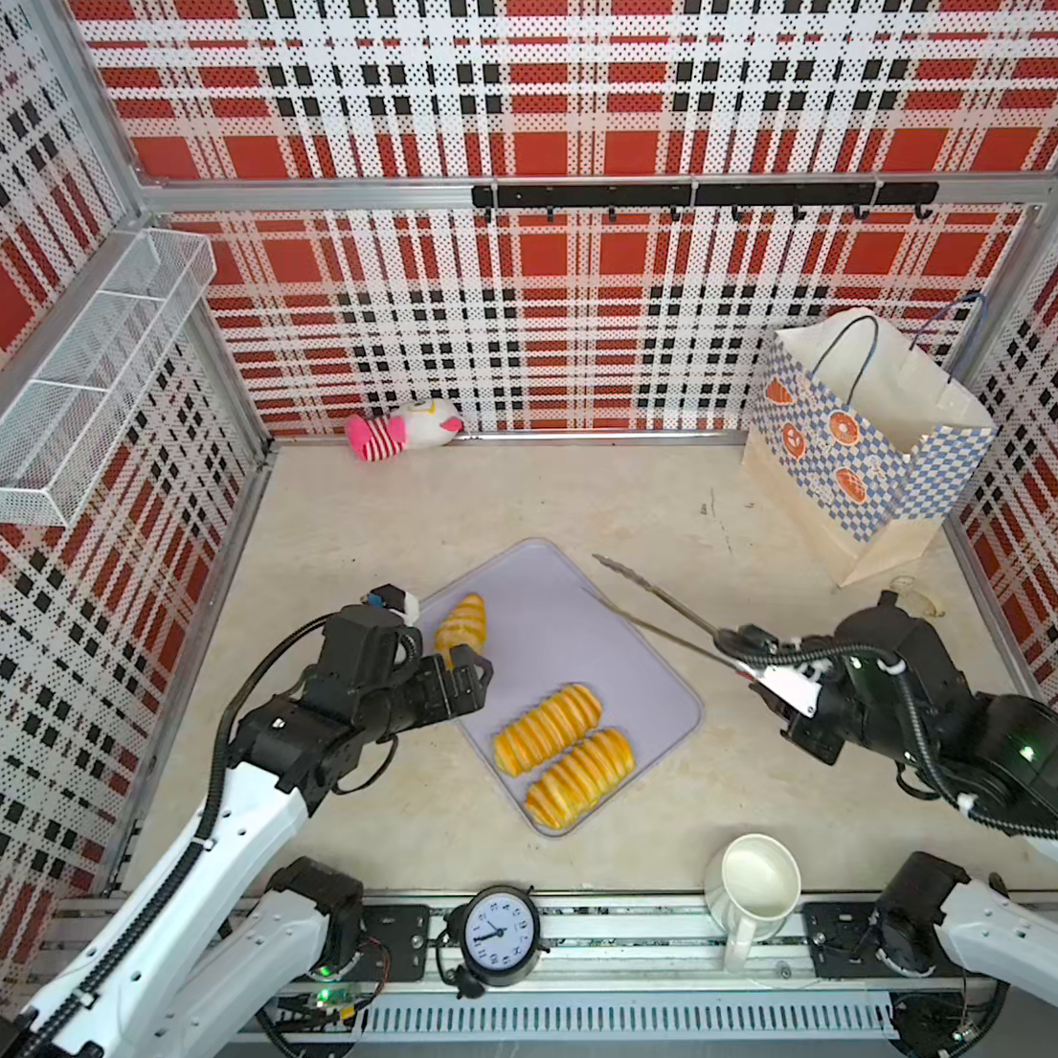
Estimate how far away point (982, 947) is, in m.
0.59
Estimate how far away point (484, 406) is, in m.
1.25
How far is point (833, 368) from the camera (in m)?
0.92
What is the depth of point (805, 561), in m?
1.08
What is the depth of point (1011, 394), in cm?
104.0
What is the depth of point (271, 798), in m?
0.50
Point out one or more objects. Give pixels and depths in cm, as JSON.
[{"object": "white mug", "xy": [753, 883], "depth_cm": 78.6}, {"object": "black round clock", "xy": [492, 938], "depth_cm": 72.8}, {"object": "pink white plush toy", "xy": [371, 438], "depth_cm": 115.1}]
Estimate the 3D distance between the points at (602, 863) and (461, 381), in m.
0.77
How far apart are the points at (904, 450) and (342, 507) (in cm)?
84.3
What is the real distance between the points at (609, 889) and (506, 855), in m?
0.12
